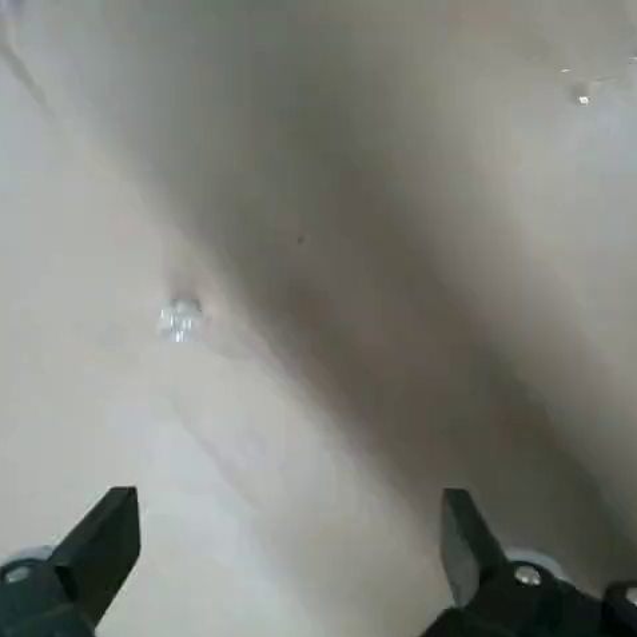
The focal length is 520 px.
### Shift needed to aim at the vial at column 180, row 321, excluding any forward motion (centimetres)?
12.3 cm left / 1.7 cm up

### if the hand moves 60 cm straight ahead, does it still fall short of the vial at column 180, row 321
No

